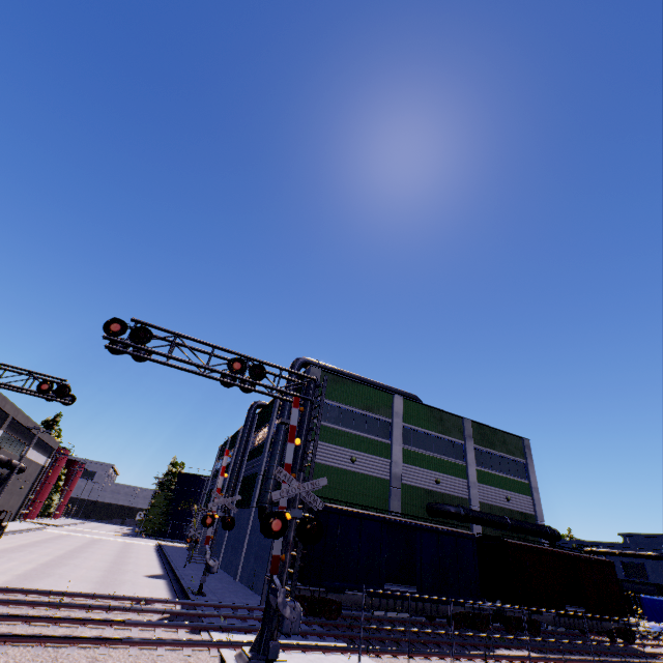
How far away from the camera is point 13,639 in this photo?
28.8ft

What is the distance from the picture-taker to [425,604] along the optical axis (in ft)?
57.9

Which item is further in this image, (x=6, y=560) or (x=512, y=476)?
(x=512, y=476)

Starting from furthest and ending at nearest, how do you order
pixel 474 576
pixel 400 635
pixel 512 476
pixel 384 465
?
pixel 512 476 → pixel 384 465 → pixel 474 576 → pixel 400 635

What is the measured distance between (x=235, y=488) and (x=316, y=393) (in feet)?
80.8

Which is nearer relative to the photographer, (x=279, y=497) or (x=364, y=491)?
(x=279, y=497)

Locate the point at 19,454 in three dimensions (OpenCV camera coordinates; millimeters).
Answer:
(-37982, 14928, 40312)

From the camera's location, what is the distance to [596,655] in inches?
732

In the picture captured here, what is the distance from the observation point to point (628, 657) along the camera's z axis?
19359 millimetres

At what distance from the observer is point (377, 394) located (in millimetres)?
28438

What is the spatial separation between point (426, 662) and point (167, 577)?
19.4 metres

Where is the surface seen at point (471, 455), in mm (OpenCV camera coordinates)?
(12663, 11168, 29906)

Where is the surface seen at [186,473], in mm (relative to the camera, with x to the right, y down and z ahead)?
(-31170, 30723, 71500)

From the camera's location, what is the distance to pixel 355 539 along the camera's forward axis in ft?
57.0

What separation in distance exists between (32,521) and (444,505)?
65496 mm

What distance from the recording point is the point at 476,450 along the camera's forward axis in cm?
3086

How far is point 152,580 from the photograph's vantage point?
21562mm

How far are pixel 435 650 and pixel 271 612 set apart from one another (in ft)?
31.3

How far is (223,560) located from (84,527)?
5117 cm

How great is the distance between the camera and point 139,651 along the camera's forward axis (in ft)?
31.4

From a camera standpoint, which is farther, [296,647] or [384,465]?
[384,465]

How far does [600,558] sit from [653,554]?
175ft

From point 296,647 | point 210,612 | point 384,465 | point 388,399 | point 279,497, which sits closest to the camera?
point 279,497
